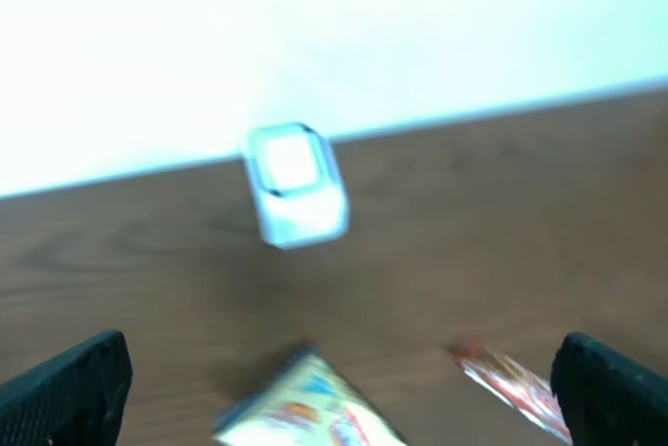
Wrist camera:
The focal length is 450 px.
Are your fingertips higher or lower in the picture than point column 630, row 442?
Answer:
Higher.
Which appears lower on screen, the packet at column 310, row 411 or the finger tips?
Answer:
The packet at column 310, row 411.
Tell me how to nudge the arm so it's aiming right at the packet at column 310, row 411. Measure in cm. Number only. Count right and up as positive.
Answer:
[-2.1, -22.0]
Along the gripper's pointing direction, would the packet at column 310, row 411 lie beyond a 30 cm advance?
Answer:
No.
